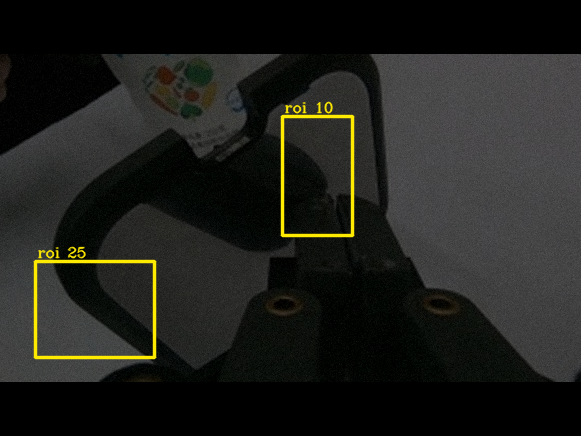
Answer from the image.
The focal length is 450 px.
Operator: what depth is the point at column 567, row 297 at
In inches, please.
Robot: 7.8
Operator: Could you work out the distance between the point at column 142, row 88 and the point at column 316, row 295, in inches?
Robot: 10.9
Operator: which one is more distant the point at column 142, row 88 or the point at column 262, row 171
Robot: point at column 142, row 88
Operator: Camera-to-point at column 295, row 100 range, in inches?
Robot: 5.0
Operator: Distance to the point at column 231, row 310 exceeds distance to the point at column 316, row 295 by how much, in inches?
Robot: 2.8
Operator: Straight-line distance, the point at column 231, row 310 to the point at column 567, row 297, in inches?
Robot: 5.9
